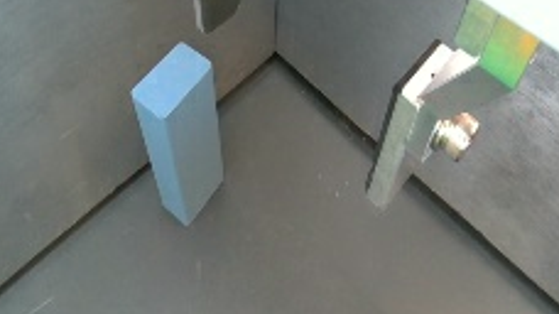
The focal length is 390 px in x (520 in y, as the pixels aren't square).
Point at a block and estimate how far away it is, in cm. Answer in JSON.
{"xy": [175, 104], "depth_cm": 24.8}
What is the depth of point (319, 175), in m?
0.347
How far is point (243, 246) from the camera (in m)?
0.313
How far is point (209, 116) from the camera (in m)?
0.286
